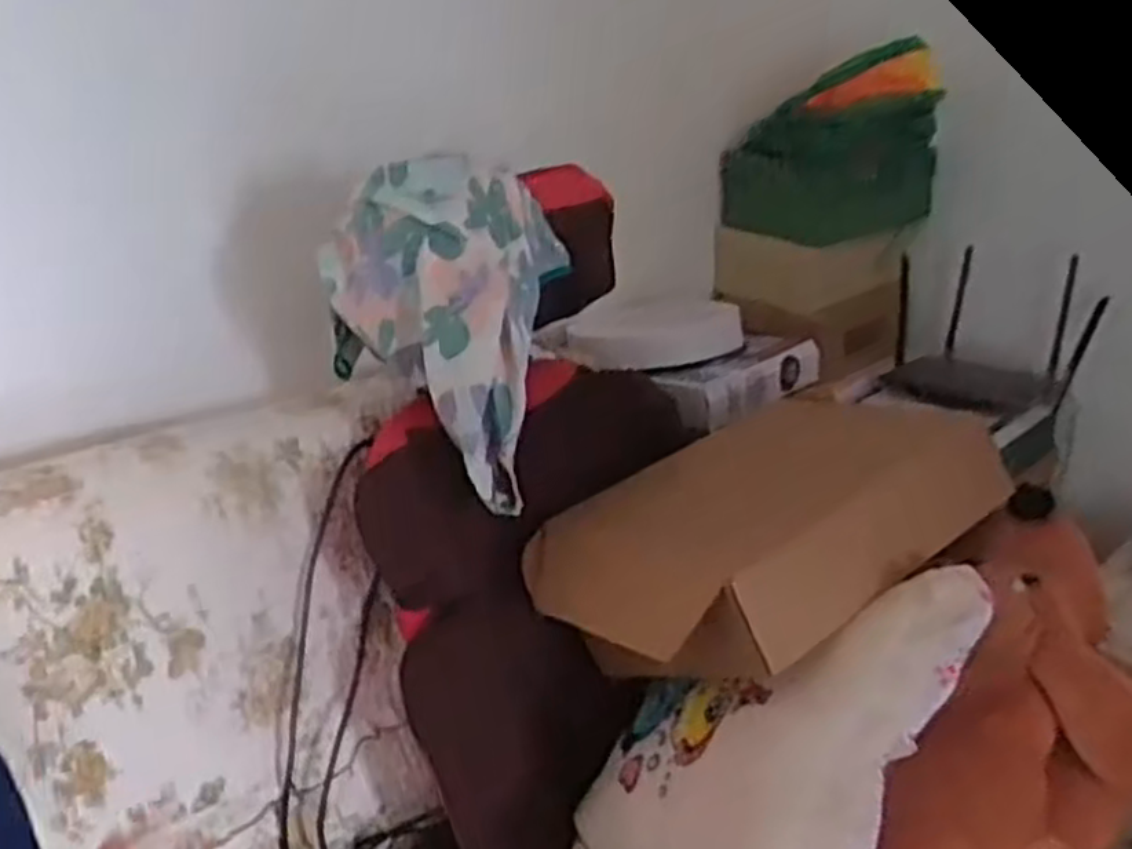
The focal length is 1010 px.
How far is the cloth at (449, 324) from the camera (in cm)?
95.2
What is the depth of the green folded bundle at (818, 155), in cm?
155.5
